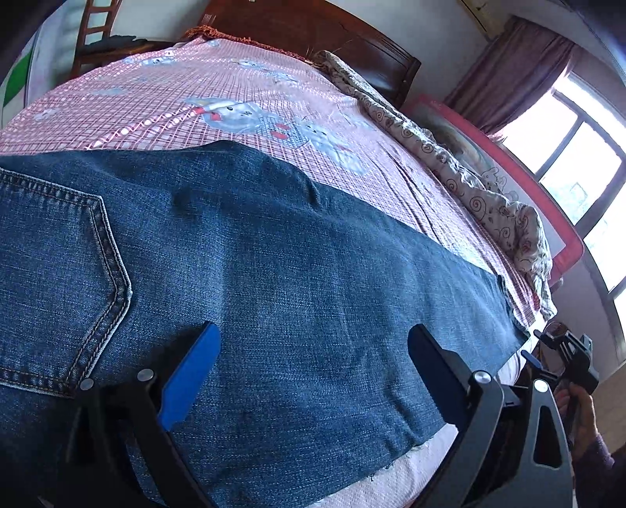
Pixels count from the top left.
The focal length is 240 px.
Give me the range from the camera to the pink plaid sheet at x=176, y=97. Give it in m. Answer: 0.239 m
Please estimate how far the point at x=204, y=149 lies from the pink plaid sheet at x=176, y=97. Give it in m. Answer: 0.199 m
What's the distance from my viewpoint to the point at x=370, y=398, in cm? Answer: 12.0 cm
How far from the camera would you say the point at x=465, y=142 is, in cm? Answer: 124.5 cm
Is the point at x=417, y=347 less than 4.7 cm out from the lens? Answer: Nope
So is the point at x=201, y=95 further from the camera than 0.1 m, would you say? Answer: Yep
